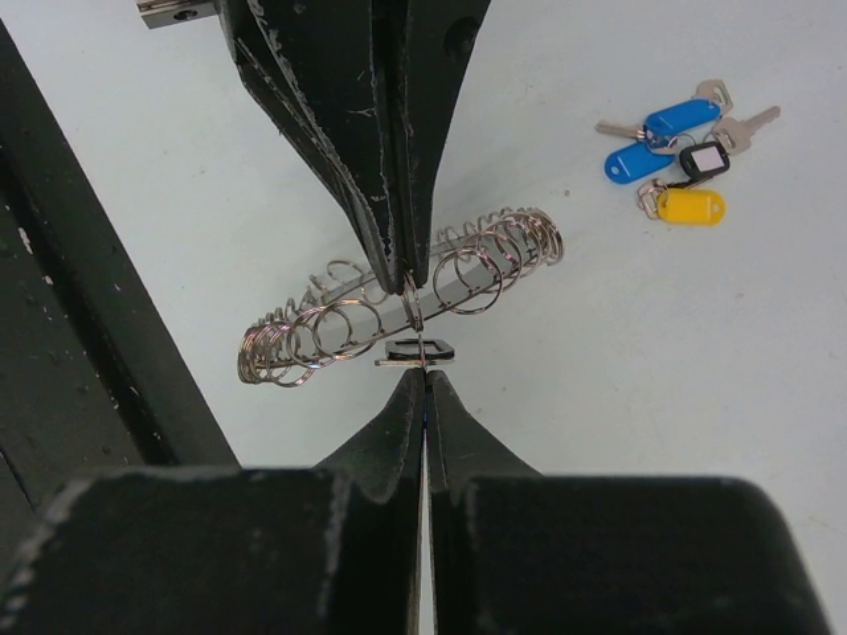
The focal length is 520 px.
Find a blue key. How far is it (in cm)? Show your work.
Pixel: (630, 164)
Edge pixels: (631, 144), (644, 175)
Size in the image = sqrt((644 - 631)^2 + (175 - 144)^2) = 34 px
Real size: about 2.1 cm
Distance = focal length * real size / size in the image = 520 * 2.1 / 34 = 32.1 cm
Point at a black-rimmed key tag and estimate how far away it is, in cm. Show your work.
Pixel: (704, 159)
Edge pixels: (699, 144), (710, 177)
Size in the image = sqrt((710 - 699)^2 + (177 - 144)^2) = 35 px
Real size: about 2.2 cm
Distance = focal length * real size / size in the image = 520 * 2.2 / 35 = 32.7 cm
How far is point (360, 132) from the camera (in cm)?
11.2
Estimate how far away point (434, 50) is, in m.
0.104
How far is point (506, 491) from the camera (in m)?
0.034
